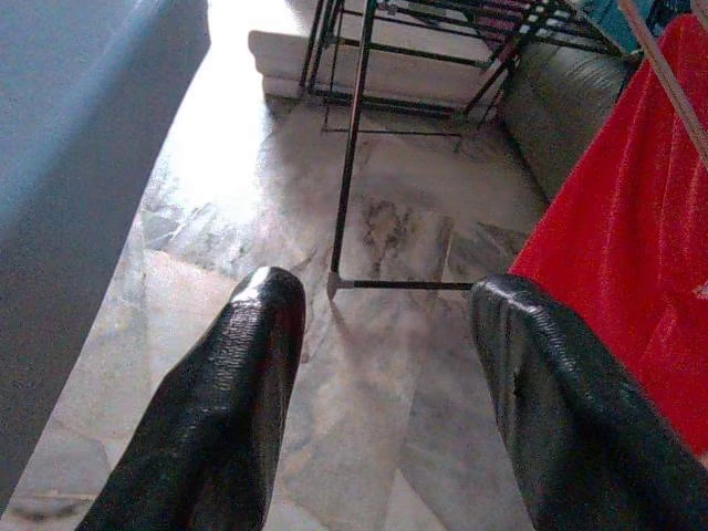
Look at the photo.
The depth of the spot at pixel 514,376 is 8 cm.
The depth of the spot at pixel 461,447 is 82 cm.
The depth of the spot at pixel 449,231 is 121 cm.
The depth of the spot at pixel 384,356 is 91 cm.
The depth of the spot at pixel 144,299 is 86 cm.
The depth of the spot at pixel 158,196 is 105 cm.
